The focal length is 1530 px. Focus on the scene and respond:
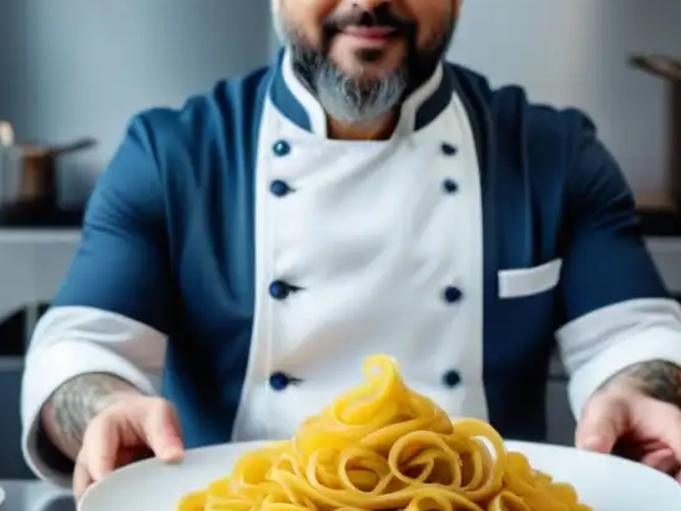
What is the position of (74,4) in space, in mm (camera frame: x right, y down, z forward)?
(-605, -570, 3486)

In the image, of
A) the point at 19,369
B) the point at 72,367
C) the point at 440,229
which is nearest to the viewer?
the point at 72,367

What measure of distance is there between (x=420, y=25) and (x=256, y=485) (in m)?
0.86

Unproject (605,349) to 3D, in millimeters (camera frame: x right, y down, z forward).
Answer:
(318, 112, 1828)

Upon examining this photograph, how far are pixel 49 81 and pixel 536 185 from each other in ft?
5.94

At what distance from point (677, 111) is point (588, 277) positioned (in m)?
1.33

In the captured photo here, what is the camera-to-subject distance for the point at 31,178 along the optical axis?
3152 mm

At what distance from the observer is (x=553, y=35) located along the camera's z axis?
3432 millimetres

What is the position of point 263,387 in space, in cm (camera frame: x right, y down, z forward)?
(-9, 16, 187)

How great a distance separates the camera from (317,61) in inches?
73.3

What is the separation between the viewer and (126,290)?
1.80 metres

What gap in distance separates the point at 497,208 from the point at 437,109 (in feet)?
0.49

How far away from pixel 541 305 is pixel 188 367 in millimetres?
456

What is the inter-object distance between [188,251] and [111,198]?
119 mm

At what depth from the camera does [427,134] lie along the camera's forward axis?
1.96m

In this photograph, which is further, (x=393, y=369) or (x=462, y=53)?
(x=462, y=53)

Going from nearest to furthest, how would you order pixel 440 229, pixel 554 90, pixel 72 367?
pixel 72 367 → pixel 440 229 → pixel 554 90

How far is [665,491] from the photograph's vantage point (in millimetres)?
1179

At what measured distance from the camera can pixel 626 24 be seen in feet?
11.2

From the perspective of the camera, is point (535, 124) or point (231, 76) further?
point (231, 76)

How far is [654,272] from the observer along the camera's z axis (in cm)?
189

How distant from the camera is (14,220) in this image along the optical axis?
3174 mm
